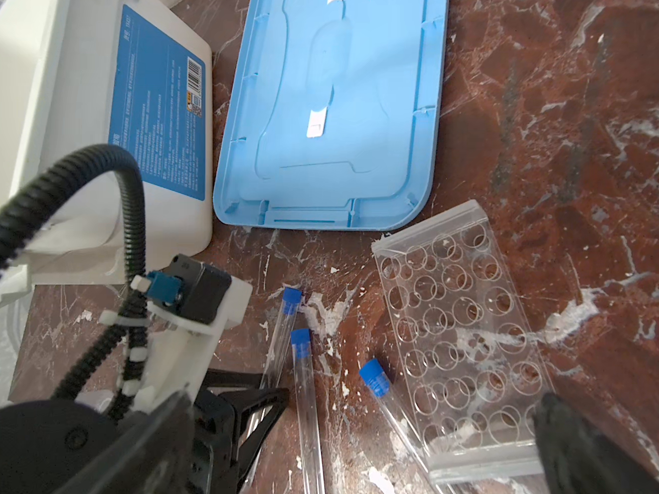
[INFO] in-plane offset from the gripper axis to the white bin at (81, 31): 240 mm to the left, 87 mm up.
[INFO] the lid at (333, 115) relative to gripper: 21 mm to the left, 20 mm up, 264 mm forward.
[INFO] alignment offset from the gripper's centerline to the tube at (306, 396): 40 mm to the left, 162 mm down.
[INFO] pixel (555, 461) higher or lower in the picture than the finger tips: Lower.
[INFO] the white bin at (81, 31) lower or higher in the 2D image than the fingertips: Higher.
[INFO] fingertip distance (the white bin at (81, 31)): 376 mm.
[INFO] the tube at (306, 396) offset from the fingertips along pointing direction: 124 mm.
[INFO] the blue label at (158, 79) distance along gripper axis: 327 mm.
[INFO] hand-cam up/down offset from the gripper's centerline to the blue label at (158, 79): 43 mm up.
